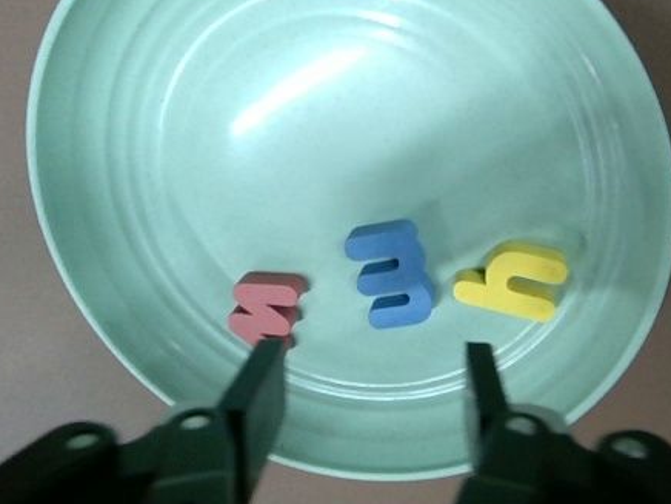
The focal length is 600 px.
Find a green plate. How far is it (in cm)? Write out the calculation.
Location: (308, 51)
Edges: (58, 9), (649, 326)
Size in pixels = √((649 - 58)² + (326 - 9)²) = 671 px
Actual size ≈ 19.2 cm
Depth = focal length · actual size / size in pixels = 600 · 19.2 / 671 = 17.2 cm
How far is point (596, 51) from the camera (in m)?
0.15
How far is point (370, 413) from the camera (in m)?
0.22
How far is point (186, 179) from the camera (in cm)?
20.7
